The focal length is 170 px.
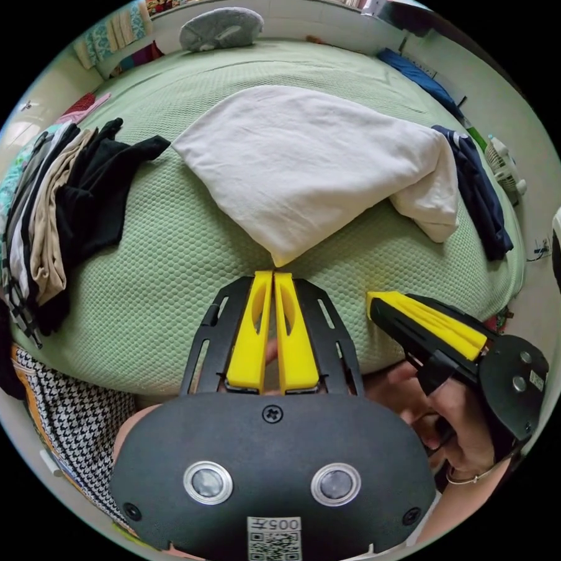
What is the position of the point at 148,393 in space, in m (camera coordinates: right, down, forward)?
(-0.189, 0.162, 0.173)

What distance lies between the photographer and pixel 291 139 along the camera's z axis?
0.488 ft

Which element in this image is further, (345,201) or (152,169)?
(152,169)

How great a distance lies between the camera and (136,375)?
160mm

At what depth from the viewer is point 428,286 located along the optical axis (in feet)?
0.590

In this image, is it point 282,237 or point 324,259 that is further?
point 324,259

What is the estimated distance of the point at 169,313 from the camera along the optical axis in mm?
167

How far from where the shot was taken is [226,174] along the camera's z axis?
148 mm

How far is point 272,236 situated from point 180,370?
0.585 feet

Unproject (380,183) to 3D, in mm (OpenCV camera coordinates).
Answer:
(101, -97, 142)

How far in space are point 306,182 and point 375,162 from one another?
82mm

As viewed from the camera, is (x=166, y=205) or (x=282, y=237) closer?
(x=282, y=237)

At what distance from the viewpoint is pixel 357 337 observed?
0.573 feet

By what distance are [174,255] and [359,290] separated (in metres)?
0.206

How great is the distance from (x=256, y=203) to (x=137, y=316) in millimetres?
190

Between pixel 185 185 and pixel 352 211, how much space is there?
19.9 centimetres

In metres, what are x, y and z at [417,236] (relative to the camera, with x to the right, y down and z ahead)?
(0.182, -0.058, 0.186)

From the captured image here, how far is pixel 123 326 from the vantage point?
0.162 metres

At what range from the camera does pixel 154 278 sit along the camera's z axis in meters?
0.168

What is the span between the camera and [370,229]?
0.599ft

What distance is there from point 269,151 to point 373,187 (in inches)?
4.31
